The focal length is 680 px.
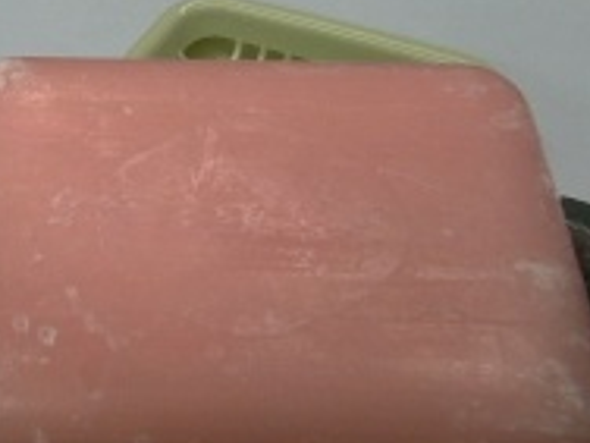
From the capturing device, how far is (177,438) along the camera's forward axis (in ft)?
0.21

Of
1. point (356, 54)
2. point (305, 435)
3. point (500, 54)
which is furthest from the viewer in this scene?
point (500, 54)

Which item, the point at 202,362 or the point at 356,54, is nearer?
the point at 202,362

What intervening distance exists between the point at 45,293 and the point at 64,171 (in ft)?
0.05

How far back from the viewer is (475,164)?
0.08 metres

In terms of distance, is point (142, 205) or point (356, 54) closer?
point (142, 205)

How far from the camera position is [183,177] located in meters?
0.08

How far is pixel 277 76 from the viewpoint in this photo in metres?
0.09

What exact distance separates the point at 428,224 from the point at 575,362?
0.064 feet

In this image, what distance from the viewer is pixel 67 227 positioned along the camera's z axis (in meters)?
0.07

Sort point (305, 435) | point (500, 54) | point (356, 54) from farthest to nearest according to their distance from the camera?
point (500, 54)
point (356, 54)
point (305, 435)

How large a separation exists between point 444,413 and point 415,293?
1.2 centimetres

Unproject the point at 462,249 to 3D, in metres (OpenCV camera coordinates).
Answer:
(0.017, 0.003, 0.077)

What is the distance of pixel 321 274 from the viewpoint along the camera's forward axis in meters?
0.07

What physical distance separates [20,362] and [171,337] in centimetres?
1.5

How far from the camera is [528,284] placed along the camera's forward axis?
0.08 meters

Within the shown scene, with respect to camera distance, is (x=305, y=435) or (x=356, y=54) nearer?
(x=305, y=435)

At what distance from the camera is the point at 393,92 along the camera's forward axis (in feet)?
0.28

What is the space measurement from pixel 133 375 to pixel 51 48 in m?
0.25

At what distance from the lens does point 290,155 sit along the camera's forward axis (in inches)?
3.13

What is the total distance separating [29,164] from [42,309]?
0.02 m

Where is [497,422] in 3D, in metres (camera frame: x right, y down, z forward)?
(0.019, 0.019, 0.069)

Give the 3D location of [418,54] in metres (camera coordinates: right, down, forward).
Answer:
(0.038, -0.053, 0.225)
